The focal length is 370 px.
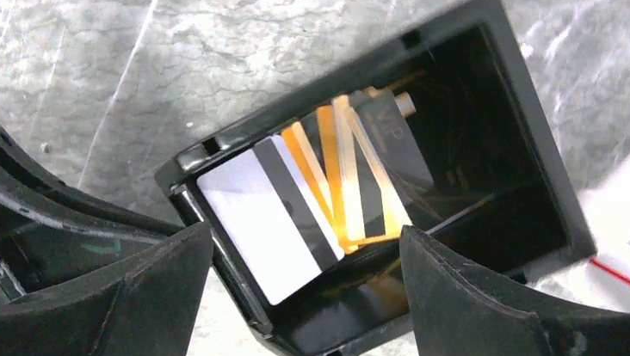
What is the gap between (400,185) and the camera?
21.5cm

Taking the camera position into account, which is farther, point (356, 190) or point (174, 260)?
point (356, 190)

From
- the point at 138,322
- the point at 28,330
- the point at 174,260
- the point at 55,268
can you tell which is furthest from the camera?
the point at 55,268

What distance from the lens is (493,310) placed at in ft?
0.228

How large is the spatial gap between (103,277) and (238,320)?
18.7 cm

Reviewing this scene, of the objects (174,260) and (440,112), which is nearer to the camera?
(174,260)

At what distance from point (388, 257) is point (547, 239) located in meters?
0.089

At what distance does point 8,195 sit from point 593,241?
23.8 cm

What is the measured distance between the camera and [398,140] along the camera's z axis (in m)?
0.212

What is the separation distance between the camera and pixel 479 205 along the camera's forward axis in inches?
8.40

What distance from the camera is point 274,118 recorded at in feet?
0.495

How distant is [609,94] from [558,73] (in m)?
0.033

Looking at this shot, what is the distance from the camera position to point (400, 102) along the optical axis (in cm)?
21.0

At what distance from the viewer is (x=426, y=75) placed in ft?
0.676

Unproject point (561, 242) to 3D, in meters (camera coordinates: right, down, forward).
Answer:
(0.102, 0.027, 0.152)

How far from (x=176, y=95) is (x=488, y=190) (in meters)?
0.193

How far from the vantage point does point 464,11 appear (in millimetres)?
138

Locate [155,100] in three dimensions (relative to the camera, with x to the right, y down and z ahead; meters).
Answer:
(-0.098, -0.048, 0.231)

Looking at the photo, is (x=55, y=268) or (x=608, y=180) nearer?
(x=55, y=268)

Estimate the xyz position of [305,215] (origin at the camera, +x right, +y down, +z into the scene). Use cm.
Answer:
(-0.6, 2.1, 21.0)

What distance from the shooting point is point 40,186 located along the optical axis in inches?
6.97

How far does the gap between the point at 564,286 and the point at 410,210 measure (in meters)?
0.121

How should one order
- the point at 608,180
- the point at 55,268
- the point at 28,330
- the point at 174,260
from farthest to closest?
the point at 608,180, the point at 55,268, the point at 174,260, the point at 28,330
